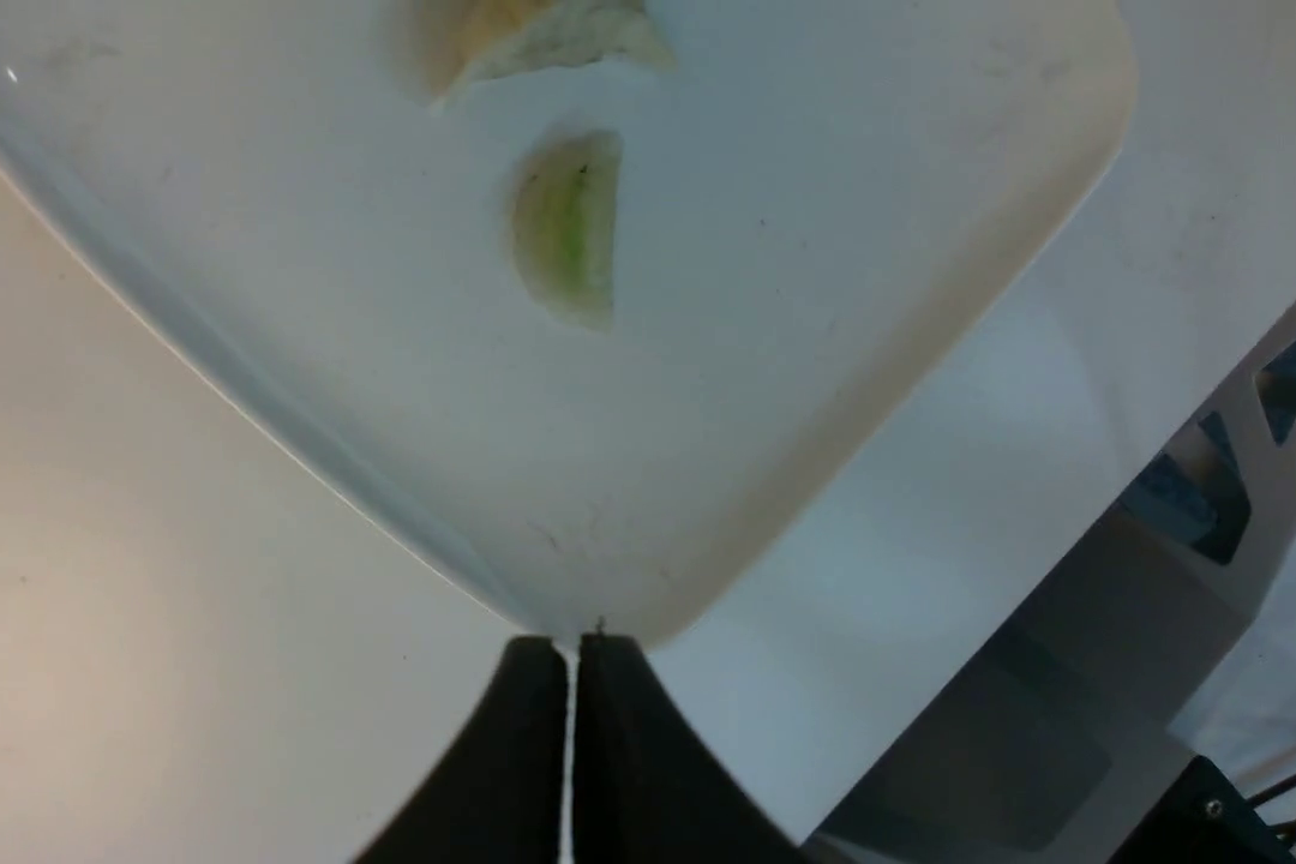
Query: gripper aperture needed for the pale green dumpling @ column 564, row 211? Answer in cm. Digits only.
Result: 2.5
